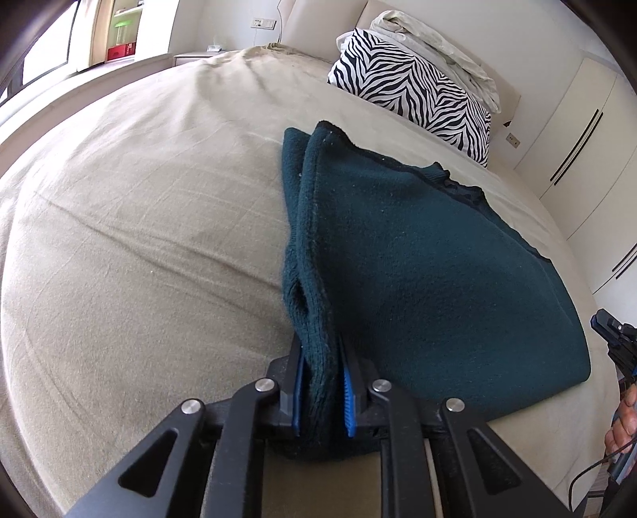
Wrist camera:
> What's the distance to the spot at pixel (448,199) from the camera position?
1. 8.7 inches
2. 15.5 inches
1
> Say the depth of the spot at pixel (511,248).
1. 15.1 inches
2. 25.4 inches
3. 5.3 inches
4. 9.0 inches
4
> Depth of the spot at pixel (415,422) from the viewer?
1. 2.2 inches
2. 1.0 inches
1
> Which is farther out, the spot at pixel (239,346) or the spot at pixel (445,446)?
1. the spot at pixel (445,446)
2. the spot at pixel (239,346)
2
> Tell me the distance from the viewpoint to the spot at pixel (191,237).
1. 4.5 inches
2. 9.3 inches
1
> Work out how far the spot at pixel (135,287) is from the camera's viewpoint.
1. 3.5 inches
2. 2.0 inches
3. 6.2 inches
1
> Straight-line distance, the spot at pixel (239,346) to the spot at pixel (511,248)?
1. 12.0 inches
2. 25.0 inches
1
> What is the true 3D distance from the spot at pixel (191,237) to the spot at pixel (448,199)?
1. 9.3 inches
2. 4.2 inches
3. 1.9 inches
1
